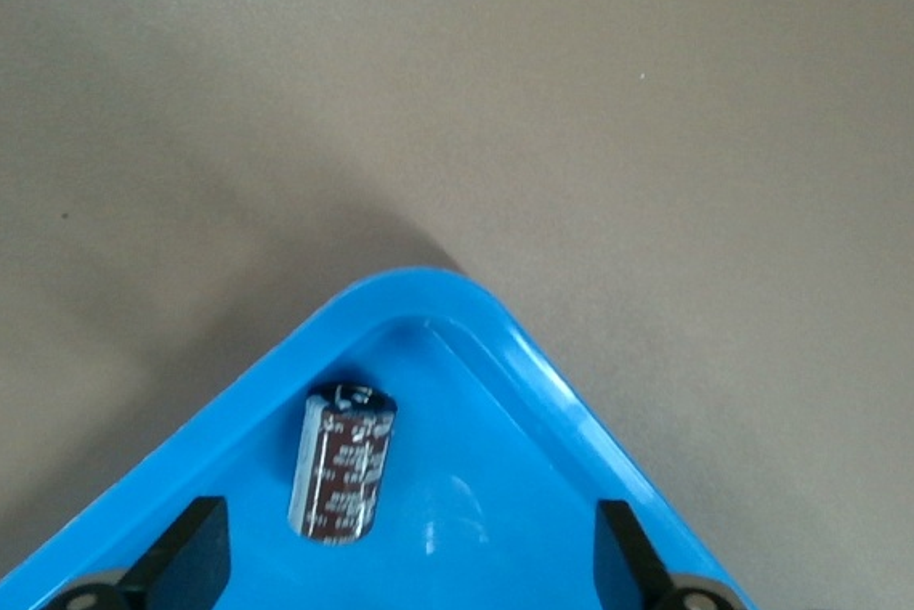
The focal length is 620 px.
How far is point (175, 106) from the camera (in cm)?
19.4
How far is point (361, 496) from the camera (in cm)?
19.9
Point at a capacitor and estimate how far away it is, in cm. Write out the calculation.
Pixel: (347, 418)
Edges: (323, 541), (355, 384)
Span in pixels = sqrt((355 - 323)^2 + (541 - 384)^2) = 160 px
Actual span: about 5.1 cm
Depth = focal length * actual span / span in pixels = 620 * 5.1 / 160 = 19.8 cm
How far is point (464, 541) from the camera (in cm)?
23.7
